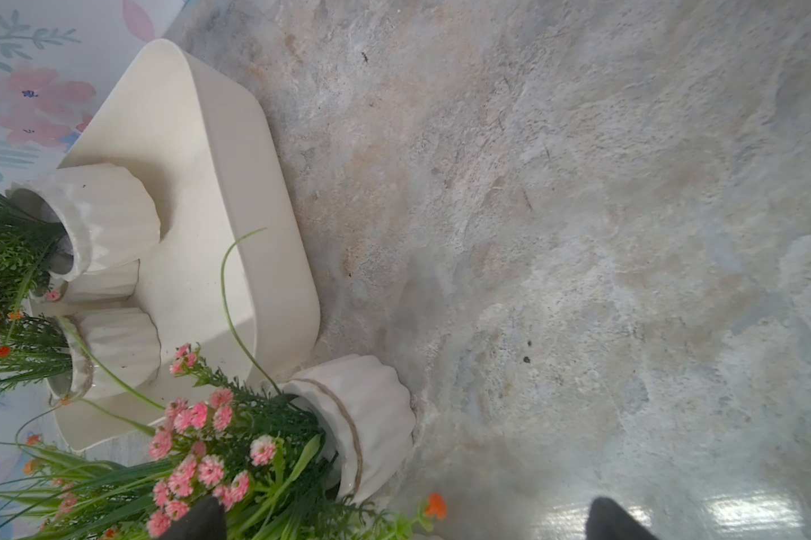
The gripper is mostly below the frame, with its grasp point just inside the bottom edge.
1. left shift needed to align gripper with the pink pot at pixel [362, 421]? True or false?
True
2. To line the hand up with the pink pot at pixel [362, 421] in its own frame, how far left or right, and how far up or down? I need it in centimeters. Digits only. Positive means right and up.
-3.4, -8.6
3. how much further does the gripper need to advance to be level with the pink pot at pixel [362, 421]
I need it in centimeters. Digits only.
12.5
